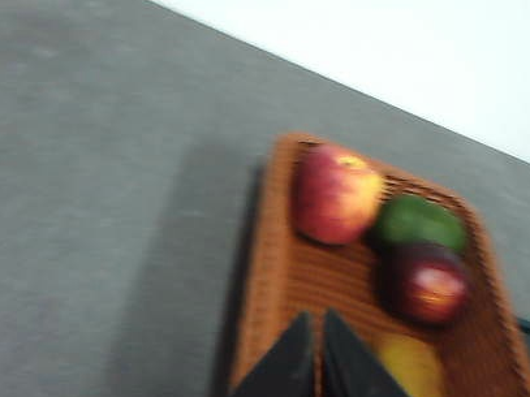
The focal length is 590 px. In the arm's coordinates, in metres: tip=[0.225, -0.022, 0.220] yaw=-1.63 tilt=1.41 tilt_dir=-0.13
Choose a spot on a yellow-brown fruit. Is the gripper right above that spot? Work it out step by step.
Yellow-brown fruit: at (412, 371)
Spot straight below the gripper: below the image
Offset right in the image ≈ 0.118 m
Offset up in the image ≈ 0.146 m
Image right, in the arm's axes = (cos(yaw), sin(yaw)) = (cos(-1.63), sin(-1.63)) = (-0.059, -0.998)
Image up, in the arm's axes = (-sin(yaw), cos(yaw)) = (0.998, -0.059)
Move = offset right × image right + offset up × image up = 0.118 × (-0.059, -0.998) + 0.146 × (0.998, -0.059) = (0.139, -0.126) m
New position = tip + move = (0.225, -0.022) + (0.139, -0.126) = (0.364, -0.148) m
Distance to move = √(0.139² + (-0.126)²) = 0.188 m
Lined up (within 0.02 m)? 0.188 ≥ 0.02, so no
